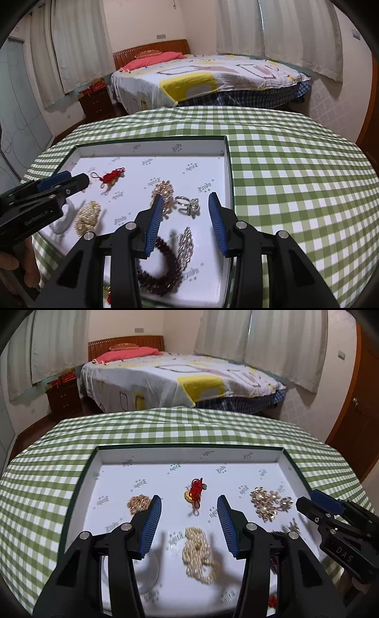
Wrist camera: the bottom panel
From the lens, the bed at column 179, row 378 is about 0.404 m away.
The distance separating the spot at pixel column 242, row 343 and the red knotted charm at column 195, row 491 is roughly 1.823 m.
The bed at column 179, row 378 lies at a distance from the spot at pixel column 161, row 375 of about 0.074 m.
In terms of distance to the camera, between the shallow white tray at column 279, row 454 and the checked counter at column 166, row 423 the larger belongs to the checked counter.
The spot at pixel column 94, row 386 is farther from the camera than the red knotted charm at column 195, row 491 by 0.849 m.
